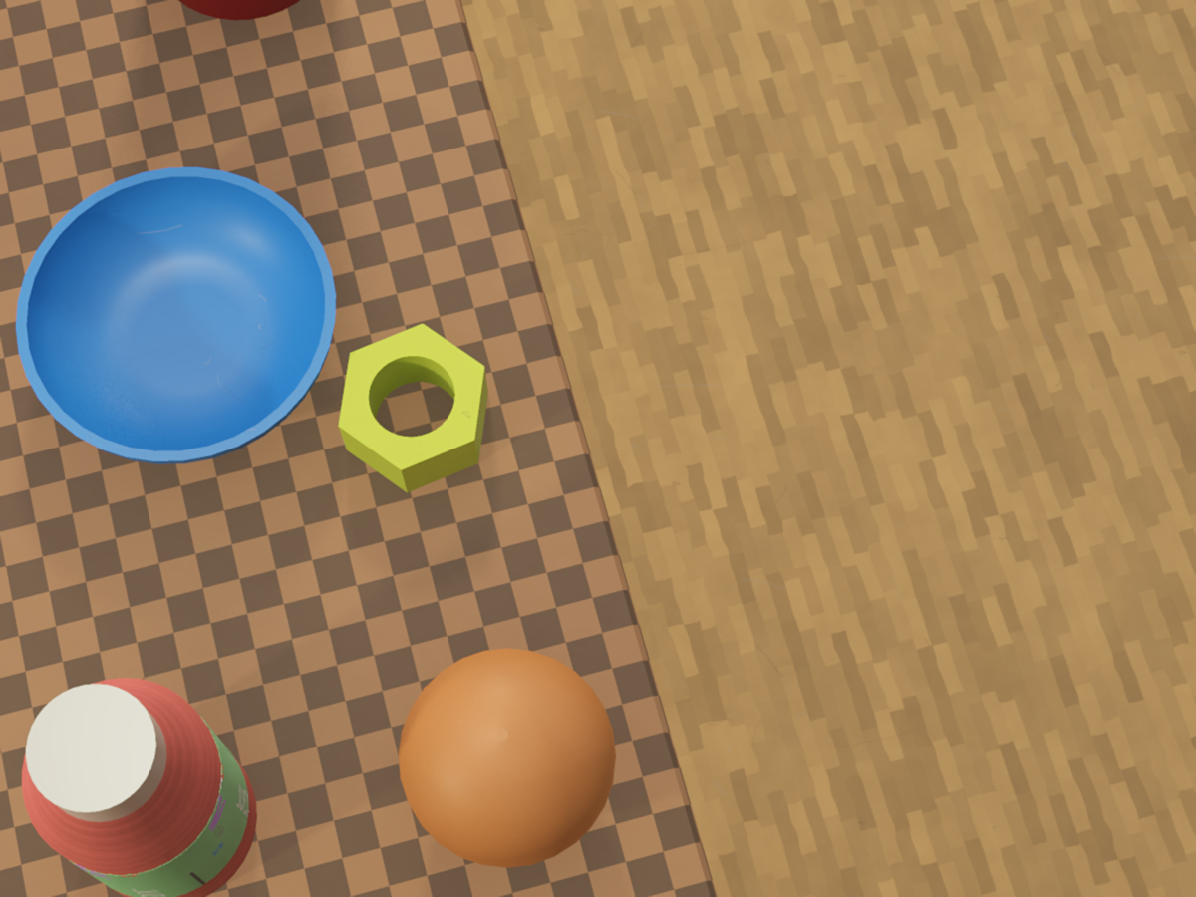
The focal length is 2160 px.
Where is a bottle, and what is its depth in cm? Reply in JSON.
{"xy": [138, 790], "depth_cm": 49.7}
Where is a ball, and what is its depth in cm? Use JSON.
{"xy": [507, 757], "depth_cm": 53.8}
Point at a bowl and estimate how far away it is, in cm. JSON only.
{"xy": [176, 315], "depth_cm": 63.5}
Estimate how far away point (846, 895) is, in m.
1.240
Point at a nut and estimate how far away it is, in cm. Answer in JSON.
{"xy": [400, 369], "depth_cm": 62.0}
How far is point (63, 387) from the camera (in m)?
0.617
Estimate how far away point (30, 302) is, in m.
0.615
